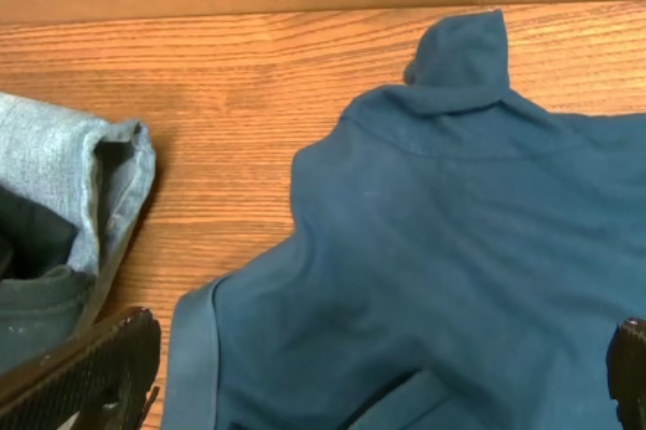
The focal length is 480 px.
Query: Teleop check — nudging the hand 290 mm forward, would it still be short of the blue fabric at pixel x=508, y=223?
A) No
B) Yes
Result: A
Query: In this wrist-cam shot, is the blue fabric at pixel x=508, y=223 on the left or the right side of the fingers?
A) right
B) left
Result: A
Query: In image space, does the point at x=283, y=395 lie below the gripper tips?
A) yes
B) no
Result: A
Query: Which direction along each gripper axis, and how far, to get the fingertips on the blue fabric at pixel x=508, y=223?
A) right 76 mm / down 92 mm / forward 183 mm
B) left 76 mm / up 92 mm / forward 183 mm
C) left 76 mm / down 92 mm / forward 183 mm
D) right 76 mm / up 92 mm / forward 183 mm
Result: A
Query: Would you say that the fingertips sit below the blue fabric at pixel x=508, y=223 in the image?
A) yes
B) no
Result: A
